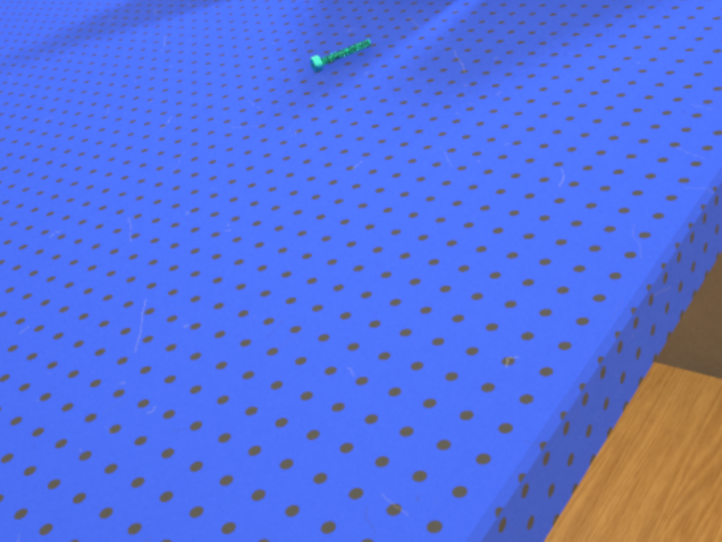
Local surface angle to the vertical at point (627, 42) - 90°
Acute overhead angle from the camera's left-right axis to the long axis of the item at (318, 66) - 28°
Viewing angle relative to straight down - 57°
